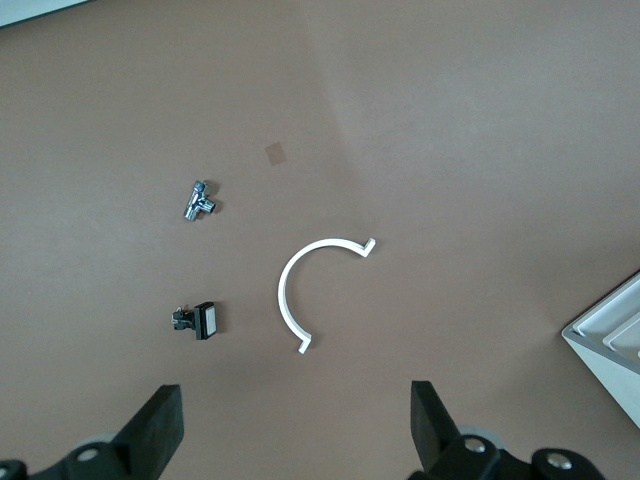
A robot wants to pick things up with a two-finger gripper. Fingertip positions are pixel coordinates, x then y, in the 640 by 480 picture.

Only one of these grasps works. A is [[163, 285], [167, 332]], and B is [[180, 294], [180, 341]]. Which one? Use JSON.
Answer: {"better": "B", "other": "misses"}

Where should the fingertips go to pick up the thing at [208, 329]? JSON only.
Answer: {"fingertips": [[195, 291], [197, 345]]}

